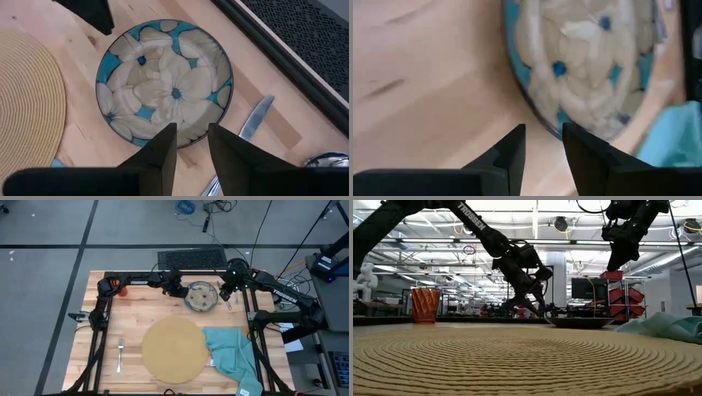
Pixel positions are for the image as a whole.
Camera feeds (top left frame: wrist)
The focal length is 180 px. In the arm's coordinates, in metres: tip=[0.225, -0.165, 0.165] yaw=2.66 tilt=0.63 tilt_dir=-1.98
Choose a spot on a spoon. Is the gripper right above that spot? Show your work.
Spoon: pixel (327, 159)
Spot straight below the gripper: (188, 140)
Error right in the picture: about 0.188 m
Error up in the picture: about -0.026 m
Picture right, in the arm's axes = (cos(yaw), sin(yaw)) = (cos(2.66), sin(2.66)) = (-0.886, 0.463)
Picture up, in the arm's axes = (-sin(yaw), cos(yaw)) = (-0.463, -0.886)
Move = error right * picture right + error up * picture up = 0.188 * (-0.886, 0.463) + (-0.026) * (-0.463, -0.886) = (-0.155, 0.110) m
Target = tip + move = (0.225, -0.165) + (-0.155, 0.110) = (0.070, -0.055) m
Distance to move = sqrt((-0.155)^2 + 0.110^2) = 0.190 m
Lined up (within 0.02 m)? 0.190 >= 0.02, so no
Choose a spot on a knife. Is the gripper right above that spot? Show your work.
Knife: pixel (255, 118)
Spot straight below the gripper: (188, 140)
Error right in the picture: about 0.106 m
Error up in the picture: about 0.035 m
Picture right, in the arm's axes = (cos(yaw), sin(yaw)) = (cos(2.66), sin(2.66)) = (-0.886, 0.463)
Picture up, in the arm's axes = (-sin(yaw), cos(yaw)) = (-0.463, -0.886)
Move = error right * picture right + error up * picture up = 0.106 * (-0.886, 0.463) + 0.035 * (-0.463, -0.886) = (-0.110, 0.018) m
Target = tip + move = (0.225, -0.165) + (-0.110, 0.018) = (0.115, -0.147) m
Distance to move = sqrt((-0.110)^2 + 0.018^2) = 0.111 m
Lined up (within 0.02 m)? 0.111 >= 0.02, so no
